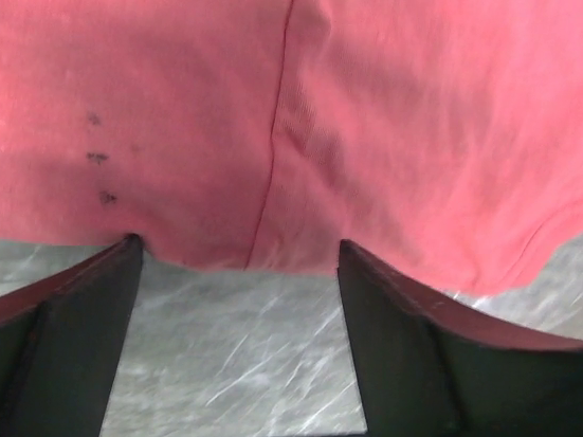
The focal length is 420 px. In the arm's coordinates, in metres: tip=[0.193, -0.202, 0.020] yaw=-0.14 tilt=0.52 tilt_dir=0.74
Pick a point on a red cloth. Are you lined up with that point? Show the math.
Red cloth: pixel (239, 104)
Going straight down, the gripper lands at: (227, 229)
Gap right in the image ≈ 0.005 m
Gap up in the image ≈ 0.048 m
Image right, in the arm's axes = (cos(yaw), sin(yaw)) = (cos(-0.14), sin(-0.14)) = (0.990, -0.140)
Image up, in the arm's axes = (-sin(yaw), cos(yaw)) = (0.140, 0.990)
Move = gap right × image right + gap up × image up = 0.005 × (0.990, -0.140) + 0.048 × (0.140, 0.990) = (0.012, 0.047) m
Goal = tip + move = (0.193, -0.202) + (0.012, 0.047) = (0.205, -0.155) m
Distance to move = √(0.012² + 0.047²) = 0.049 m
Lined up (within 0.02 m)? 0.049 ≥ 0.02, so no
